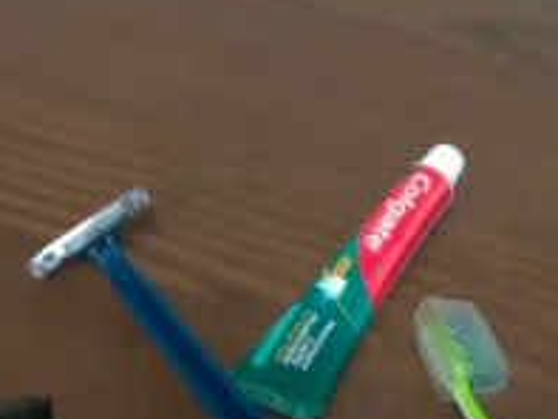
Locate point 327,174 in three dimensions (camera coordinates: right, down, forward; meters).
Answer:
(0.022, -0.015, 0.401)

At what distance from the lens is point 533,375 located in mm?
322

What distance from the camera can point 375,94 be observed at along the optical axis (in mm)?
453

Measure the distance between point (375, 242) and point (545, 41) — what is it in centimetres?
23.8

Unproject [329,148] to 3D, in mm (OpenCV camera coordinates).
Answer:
(23, -27, 414)

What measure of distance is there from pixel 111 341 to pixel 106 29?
0.664ft

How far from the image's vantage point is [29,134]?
404mm

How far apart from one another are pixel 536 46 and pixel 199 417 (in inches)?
12.16

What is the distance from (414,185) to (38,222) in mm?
139

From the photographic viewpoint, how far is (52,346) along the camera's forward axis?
318 millimetres

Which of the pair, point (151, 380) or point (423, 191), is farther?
point (423, 191)

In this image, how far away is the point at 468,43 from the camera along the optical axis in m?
0.501

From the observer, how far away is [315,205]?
1.260 ft

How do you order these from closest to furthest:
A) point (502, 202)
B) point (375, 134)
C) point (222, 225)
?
1. point (222, 225)
2. point (502, 202)
3. point (375, 134)

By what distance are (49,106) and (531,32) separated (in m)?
0.270

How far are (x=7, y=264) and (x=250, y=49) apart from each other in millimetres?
177

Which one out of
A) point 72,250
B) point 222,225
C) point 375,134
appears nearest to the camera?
point 72,250

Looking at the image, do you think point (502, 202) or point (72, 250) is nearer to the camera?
point (72, 250)

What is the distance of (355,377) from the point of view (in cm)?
31.5

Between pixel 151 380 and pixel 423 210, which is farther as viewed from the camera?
pixel 423 210

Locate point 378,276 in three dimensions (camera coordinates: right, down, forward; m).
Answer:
(0.036, 0.023, 0.330)

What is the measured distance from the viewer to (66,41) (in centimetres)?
46.0

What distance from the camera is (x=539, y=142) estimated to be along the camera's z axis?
1.423 feet
